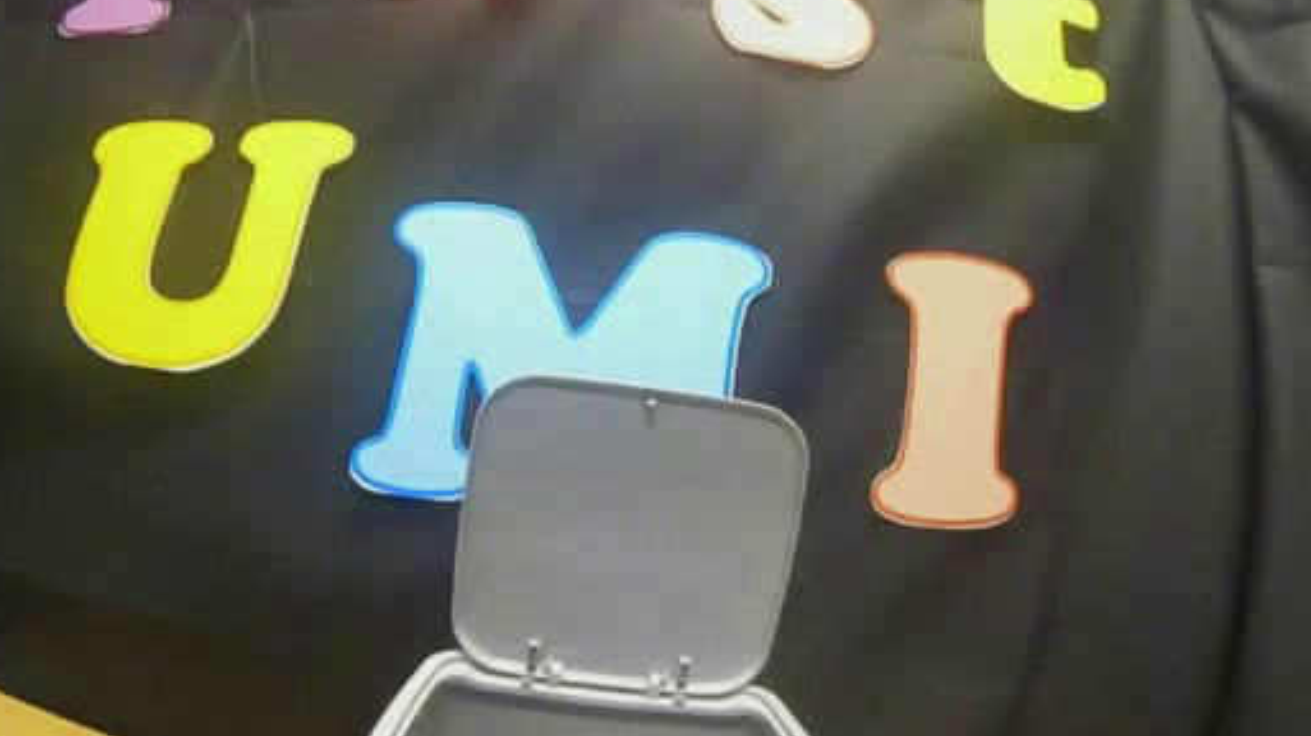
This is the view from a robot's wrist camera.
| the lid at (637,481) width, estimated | 19.9 centimeters |
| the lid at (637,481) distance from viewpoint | 47.0 centimeters |
